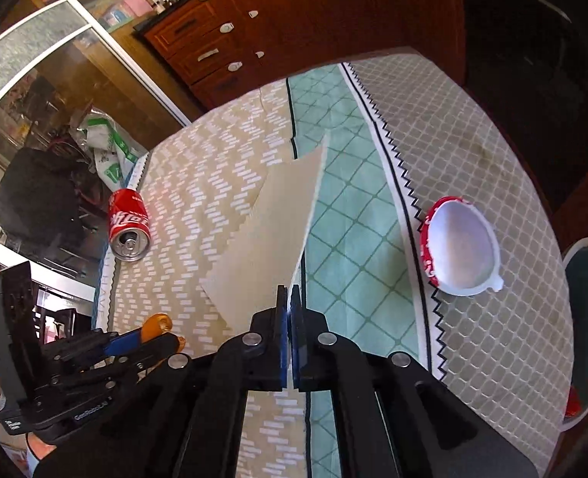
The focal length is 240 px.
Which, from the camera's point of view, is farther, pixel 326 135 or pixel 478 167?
pixel 326 135

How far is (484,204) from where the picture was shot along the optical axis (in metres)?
0.14

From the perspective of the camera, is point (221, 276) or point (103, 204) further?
point (103, 204)

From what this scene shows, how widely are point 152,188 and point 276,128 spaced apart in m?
0.21

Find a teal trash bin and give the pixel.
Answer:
(580,332)

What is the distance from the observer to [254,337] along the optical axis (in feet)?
0.26

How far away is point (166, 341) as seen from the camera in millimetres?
140

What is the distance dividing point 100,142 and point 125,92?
0.25 meters

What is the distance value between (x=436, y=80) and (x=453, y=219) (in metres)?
0.20

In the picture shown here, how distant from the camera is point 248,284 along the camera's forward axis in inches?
7.12

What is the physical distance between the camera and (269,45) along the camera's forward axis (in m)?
0.86

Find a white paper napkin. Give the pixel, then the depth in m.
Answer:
(267,232), 0.192 m

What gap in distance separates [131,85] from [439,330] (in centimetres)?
117.4

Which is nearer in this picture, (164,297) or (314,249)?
(314,249)

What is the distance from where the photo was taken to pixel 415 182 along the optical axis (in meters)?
0.17

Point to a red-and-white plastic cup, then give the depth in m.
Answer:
[459, 248], 0.131 m

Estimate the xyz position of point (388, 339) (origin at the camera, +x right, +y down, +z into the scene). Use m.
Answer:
(0.061, 0.064, 0.134)

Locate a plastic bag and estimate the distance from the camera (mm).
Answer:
(110, 151), 805 mm

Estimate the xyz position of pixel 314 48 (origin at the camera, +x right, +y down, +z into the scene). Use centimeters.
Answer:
(10.8, -94.1, 88.8)

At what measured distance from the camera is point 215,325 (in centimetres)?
18.2

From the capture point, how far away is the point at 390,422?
0.05m
